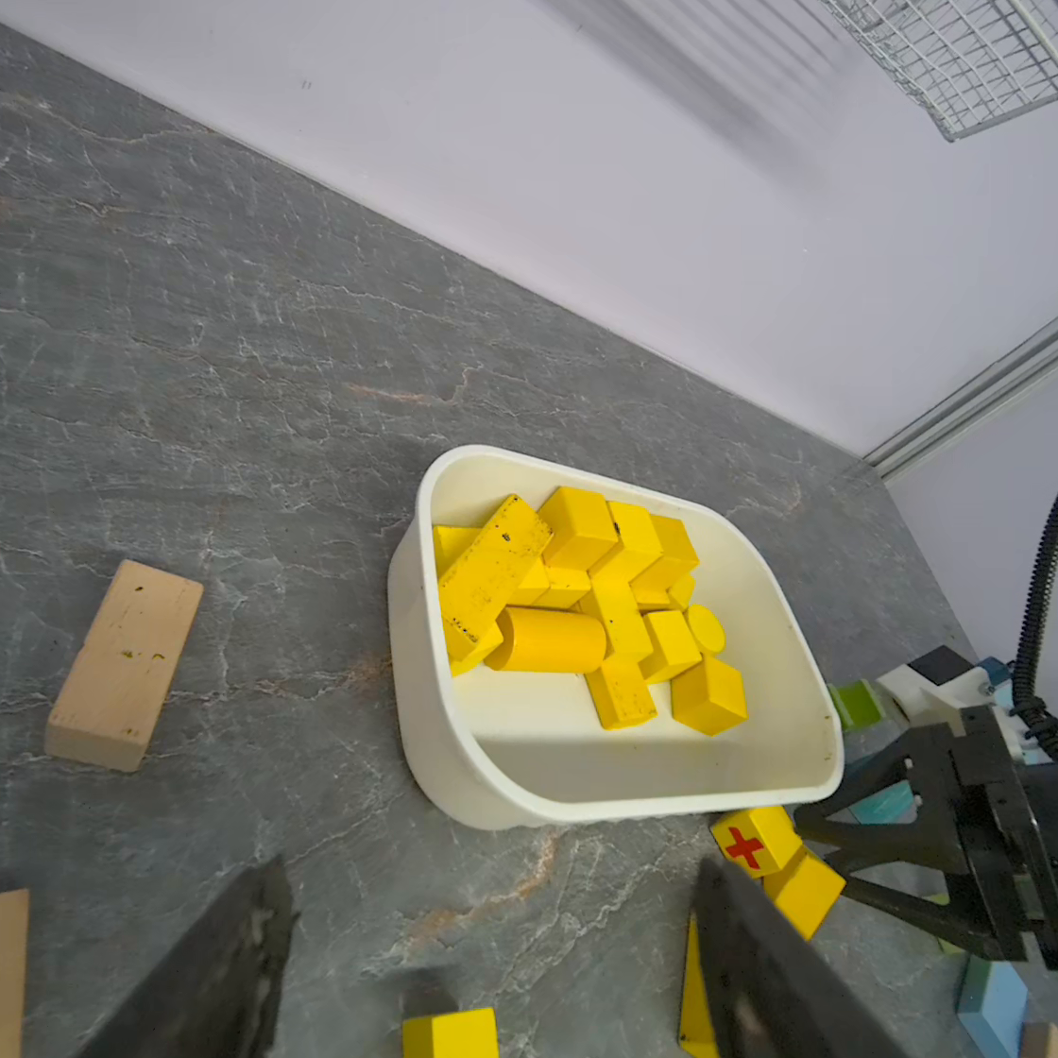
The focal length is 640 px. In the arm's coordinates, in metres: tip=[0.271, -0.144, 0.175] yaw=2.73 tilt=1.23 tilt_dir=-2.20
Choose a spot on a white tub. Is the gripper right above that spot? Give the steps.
White tub: at (485, 772)
Going straight down, the gripper lands at: (209, 1015)
Offset right in the image ≈ 0.059 m
Offset up in the image ≈ 0.062 m
Image right, in the arm's axes = (cos(yaw), sin(yaw)) = (cos(2.73), sin(2.73)) = (-0.916, 0.400)
Image up, in the arm's axes = (-sin(yaw), cos(yaw)) = (-0.400, -0.916)
Move = offset right * image right + offset up * image up = 0.059 * (-0.916, 0.400) + 0.062 * (-0.400, -0.916) = (-0.079, -0.033) m
New position = tip + move = (0.271, -0.144) + (-0.079, -0.033) = (0.192, -0.177) m
Distance to move = sqrt((-0.079)^2 + (-0.033)^2) = 0.086 m
Lined up (within 0.02 m)? 0.086 >= 0.02, so no
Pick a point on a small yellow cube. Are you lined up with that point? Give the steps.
Small yellow cube: at (674, 654)
Going straight down, the gripper lands at: (209, 1015)
Offset right in the image ≈ 0.202 m
Offset up in the image ≈ 0.163 m
Image right, in the arm's axes = (cos(yaw), sin(yaw)) = (cos(2.73), sin(2.73)) = (-0.916, 0.400)
Image up, in the arm's axes = (-sin(yaw), cos(yaw)) = (-0.400, -0.916)
Move = offset right * image right + offset up * image up = 0.202 * (-0.916, 0.400) + 0.163 * (-0.400, -0.916) = (-0.250, -0.069) m
New position = tip + move = (0.271, -0.144) + (-0.250, -0.069) = (0.021, -0.213) m
Distance to move = sqrt((-0.250)^2 + (-0.069)^2) = 0.259 m
Lined up (within 0.02 m)? 0.259 >= 0.02, so no
